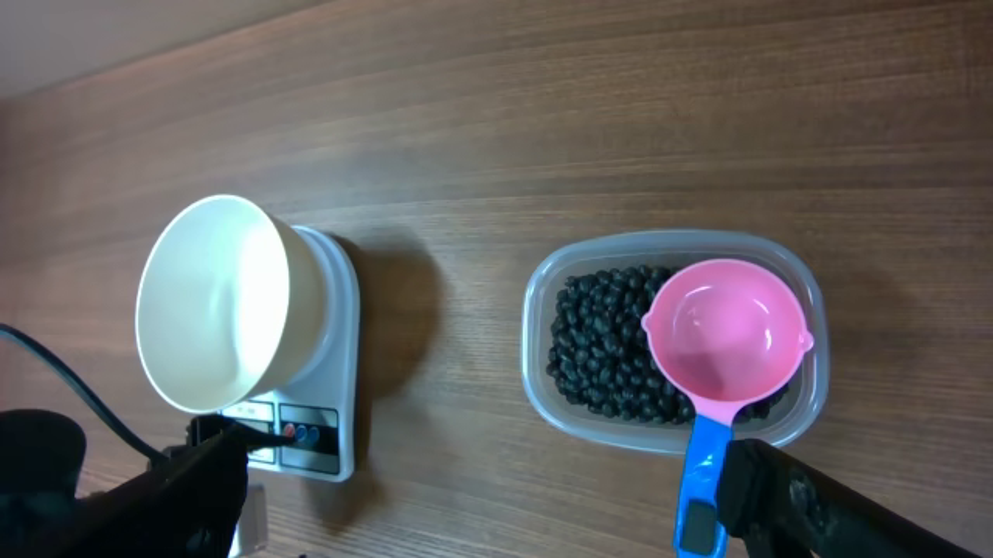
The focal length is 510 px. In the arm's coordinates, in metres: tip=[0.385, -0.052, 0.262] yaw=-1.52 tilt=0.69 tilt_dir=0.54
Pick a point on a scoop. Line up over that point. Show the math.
Scoop: pixel (722, 323)
Where the gripper would land: (626, 398)
Offset right in the image ≈ 0.054 m
Offset up in the image ≈ 0.042 m
Image right, in the arm's axes = (cos(yaw), sin(yaw)) = (cos(-1.52), sin(-1.52)) = (0.051, -0.999)
Image up, in the arm's axes = (-sin(yaw), cos(yaw)) = (0.999, 0.051)
Move = offset right × image right + offset up × image up = 0.054 × (0.051, -0.999) + 0.042 × (0.999, 0.051) = (0.045, -0.052) m
Goal = tip + move = (0.385, -0.052) + (0.045, -0.052) = (0.430, -0.104) m
Distance to move = √(0.045² + (-0.052)²) = 0.069 m
Lined up already (within 0.02 m)? 0.069 ≥ 0.02, so no
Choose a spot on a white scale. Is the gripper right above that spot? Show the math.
White scale: pixel (304, 409)
Where the gripper would land: (626, 398)
Offset right in the image ≈ -0.274 m
Offset up in the image ≈ -0.021 m
Image right, in the arm's axes = (cos(yaw), sin(yaw)) = (cos(-1.52), sin(-1.52)) = (0.051, -0.999)
Image up, in the arm's axes = (-sin(yaw), cos(yaw)) = (0.999, 0.051)
Move = offset right × image right + offset up × image up = -0.274 × (0.051, -0.999) + (-0.021) × (0.999, 0.051) = (-0.035, 0.273) m
Goal = tip + move = (0.385, -0.052) + (-0.035, 0.273) = (0.350, 0.221) m
Distance to move = √((-0.035)² + 0.273²) = 0.275 m
Lined up (within 0.02 m)? 0.275 ≥ 0.02, so no
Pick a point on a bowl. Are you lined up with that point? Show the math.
Bowl: pixel (674, 248)
Where the gripper would land: (626, 398)
Offset right in the image ≈ 0.031 m
Offset up in the image ≈ 0.085 m
Image right, in the arm's axes = (cos(yaw), sin(yaw)) = (cos(-1.52), sin(-1.52)) = (0.051, -0.999)
Image up, in the arm's axes = (-sin(yaw), cos(yaw)) = (0.999, 0.051)
Move = offset right × image right + offset up × image up = 0.031 × (0.051, -0.999) + 0.085 × (0.999, 0.051) = (0.086, -0.027) m
Goal = tip + move = (0.385, -0.052) + (0.086, -0.027) = (0.471, -0.079) m
Distance to move = √(0.086² + (-0.027)²) = 0.090 m
Lined up (within 0.02 m)? 0.090 ≥ 0.02, so no
